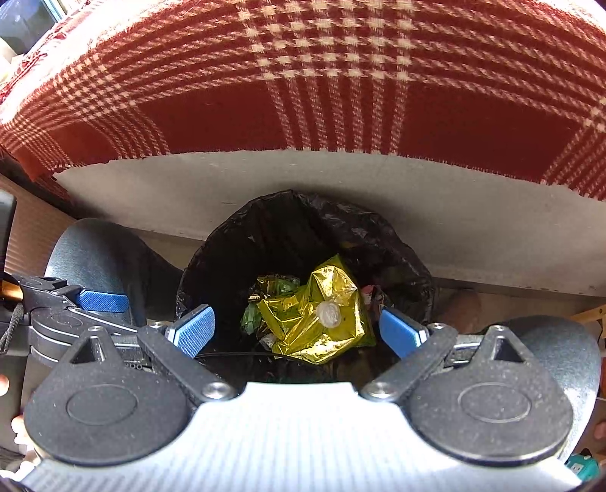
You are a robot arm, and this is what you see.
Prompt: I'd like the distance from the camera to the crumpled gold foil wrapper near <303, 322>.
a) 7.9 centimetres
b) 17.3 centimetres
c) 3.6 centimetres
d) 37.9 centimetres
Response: d) 37.9 centimetres

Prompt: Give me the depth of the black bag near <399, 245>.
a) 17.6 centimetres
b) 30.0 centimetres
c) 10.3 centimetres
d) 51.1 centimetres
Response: b) 30.0 centimetres

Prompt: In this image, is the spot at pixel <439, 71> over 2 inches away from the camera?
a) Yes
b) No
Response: a) Yes

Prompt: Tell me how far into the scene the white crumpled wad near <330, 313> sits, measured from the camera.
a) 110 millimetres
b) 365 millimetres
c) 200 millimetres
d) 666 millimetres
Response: b) 365 millimetres

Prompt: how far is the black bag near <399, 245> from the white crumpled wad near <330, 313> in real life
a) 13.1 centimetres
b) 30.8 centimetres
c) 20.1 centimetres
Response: a) 13.1 centimetres

